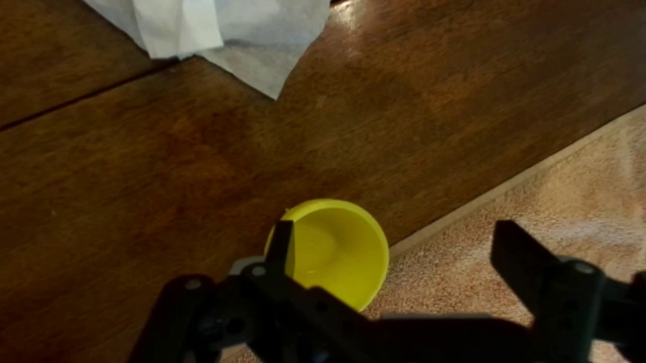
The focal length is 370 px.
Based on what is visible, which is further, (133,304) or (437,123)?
(437,123)

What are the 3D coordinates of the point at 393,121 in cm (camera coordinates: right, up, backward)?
(3.9, 3.6, -21.1)

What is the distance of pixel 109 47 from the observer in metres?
0.15

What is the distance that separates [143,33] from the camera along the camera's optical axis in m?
0.13

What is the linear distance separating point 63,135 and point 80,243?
0.05 m

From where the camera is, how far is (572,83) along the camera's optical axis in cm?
25.7

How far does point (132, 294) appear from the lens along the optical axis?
17.5 cm

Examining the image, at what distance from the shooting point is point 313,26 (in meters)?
0.17

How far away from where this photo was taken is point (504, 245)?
0.15 m

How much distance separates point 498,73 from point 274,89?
0.14 metres

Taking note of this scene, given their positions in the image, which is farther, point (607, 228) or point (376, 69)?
point (607, 228)

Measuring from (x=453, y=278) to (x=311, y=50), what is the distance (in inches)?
6.50

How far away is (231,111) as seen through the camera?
0.18 metres

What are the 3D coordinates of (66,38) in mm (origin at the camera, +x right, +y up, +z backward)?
(-104, 59, -149)

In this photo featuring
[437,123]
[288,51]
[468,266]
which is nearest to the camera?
[288,51]

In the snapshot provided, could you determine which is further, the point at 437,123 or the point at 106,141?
the point at 437,123

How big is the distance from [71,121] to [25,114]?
1.6 cm

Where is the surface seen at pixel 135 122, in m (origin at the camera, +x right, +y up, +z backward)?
(-0.084, 0.027, -0.163)

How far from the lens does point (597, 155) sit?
0.27 meters

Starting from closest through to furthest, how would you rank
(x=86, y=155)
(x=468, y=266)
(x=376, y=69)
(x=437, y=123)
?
(x=86, y=155) → (x=376, y=69) → (x=437, y=123) → (x=468, y=266)

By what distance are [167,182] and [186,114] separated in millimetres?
33

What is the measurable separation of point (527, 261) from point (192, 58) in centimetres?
16.0

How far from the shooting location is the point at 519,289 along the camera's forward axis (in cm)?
13.8
